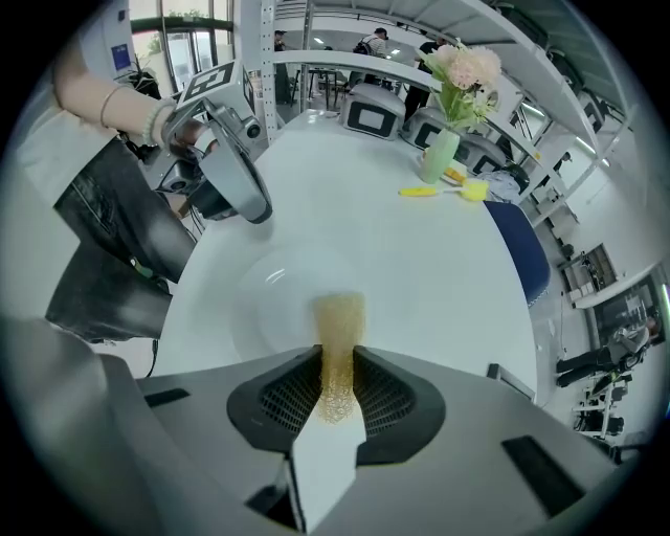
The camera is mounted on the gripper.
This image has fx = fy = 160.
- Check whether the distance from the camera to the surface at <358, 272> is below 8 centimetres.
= no
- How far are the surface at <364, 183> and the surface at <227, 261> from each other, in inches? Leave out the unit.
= 10.4
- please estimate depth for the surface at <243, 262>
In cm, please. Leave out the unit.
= 17.5
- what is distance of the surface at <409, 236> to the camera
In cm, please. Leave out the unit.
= 23.0
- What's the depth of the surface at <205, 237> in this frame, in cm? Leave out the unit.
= 18.2
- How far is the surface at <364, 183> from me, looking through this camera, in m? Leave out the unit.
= 0.277
